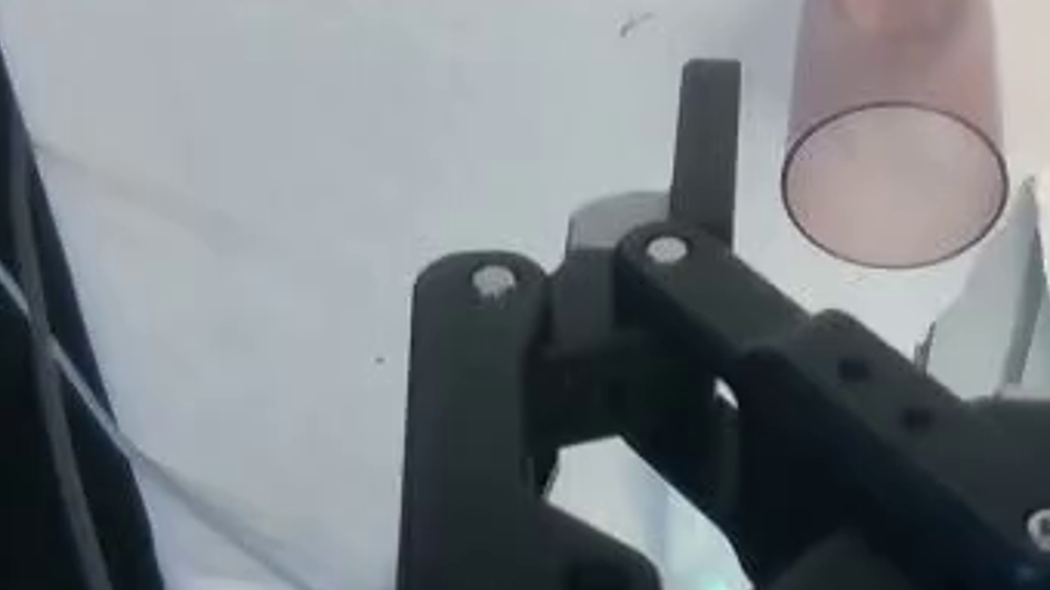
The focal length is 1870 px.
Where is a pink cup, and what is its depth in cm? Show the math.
Pixel: (897, 100)
Edge pixels: (792, 98), (999, 98)
Apparent span = 999 − 792 = 207 px
Real span ≈ 6.3 cm
Depth = focal length × real span ÷ apparent span = 1870 × 6.3 ÷ 207 = 56.9 cm
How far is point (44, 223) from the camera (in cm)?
74.3
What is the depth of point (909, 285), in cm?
73.1
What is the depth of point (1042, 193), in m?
0.69
